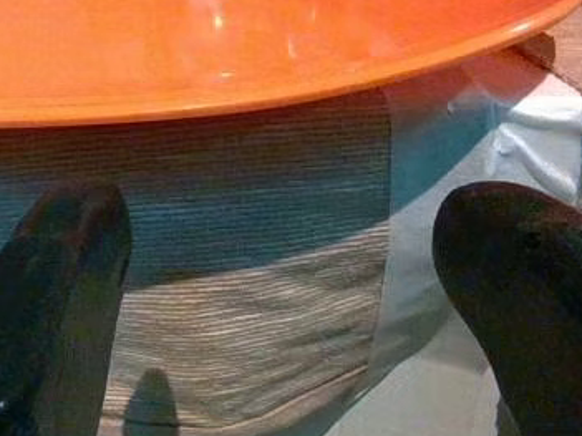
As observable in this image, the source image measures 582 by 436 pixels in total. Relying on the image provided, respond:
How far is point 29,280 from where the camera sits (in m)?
0.071

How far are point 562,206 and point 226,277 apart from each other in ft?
0.289

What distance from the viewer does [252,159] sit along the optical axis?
0.480 feet

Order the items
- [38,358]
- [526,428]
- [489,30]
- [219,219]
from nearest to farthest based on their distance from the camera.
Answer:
1. [38,358]
2. [526,428]
3. [489,30]
4. [219,219]

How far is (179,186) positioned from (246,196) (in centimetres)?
1.5

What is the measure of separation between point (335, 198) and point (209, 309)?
0.041m

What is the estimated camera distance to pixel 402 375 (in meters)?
0.226

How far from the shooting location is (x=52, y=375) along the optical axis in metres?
0.064

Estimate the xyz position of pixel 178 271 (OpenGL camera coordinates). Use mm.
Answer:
(-26, -12, -157)

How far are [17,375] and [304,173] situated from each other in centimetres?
9.8

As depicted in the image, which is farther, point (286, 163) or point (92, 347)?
point (286, 163)

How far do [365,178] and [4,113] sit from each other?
8.0 cm

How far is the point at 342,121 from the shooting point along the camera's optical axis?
5.78 inches

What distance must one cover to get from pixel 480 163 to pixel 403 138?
0.021 m

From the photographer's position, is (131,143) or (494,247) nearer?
(494,247)

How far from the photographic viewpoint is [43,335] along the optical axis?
2.52 inches

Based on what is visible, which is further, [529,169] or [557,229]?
[529,169]

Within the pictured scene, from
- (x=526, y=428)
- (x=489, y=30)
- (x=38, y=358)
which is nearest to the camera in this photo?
(x=38, y=358)

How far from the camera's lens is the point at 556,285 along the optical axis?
76mm

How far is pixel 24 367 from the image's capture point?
6.1 centimetres

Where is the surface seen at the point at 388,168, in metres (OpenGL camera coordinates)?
(0.022, 0.011, -0.155)

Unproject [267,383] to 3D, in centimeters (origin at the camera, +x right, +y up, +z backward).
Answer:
(-0.6, -4.3, -18.2)

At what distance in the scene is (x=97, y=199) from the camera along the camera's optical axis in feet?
0.297
